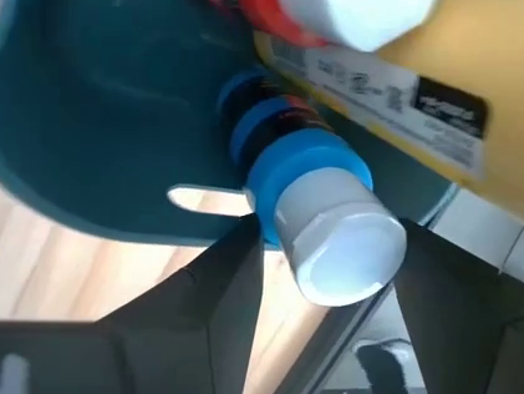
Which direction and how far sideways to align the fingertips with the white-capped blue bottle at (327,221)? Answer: Left by 0.004 metres.
